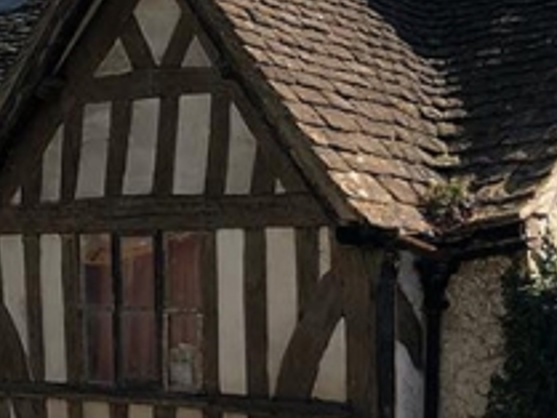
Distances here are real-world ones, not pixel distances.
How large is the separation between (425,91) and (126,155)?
2.36m

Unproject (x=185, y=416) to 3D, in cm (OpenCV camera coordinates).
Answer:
(-70, 155, 1131)

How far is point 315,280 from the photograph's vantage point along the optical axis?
10.7 meters

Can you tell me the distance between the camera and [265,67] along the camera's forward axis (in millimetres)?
10636

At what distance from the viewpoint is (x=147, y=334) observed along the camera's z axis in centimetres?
1159

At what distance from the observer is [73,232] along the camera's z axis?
12.0 meters

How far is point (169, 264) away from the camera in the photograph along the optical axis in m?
11.5

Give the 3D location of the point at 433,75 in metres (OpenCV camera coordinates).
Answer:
(1.20, -1.06, 12.31)

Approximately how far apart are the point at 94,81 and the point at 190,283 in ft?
6.15

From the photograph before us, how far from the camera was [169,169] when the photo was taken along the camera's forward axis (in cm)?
1149

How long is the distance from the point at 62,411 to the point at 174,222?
1.96 meters

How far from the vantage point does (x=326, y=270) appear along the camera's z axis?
34.8 feet

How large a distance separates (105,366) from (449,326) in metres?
2.79

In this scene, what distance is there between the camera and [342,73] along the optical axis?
1144 cm

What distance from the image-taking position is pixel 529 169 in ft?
35.0

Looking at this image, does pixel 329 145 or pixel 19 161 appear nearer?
pixel 329 145

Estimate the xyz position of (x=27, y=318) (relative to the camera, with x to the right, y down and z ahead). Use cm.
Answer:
(-206, 91, 1238)

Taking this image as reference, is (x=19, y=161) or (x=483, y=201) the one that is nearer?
(x=483, y=201)

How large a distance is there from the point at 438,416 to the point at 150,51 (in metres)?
3.49

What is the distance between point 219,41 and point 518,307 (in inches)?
110
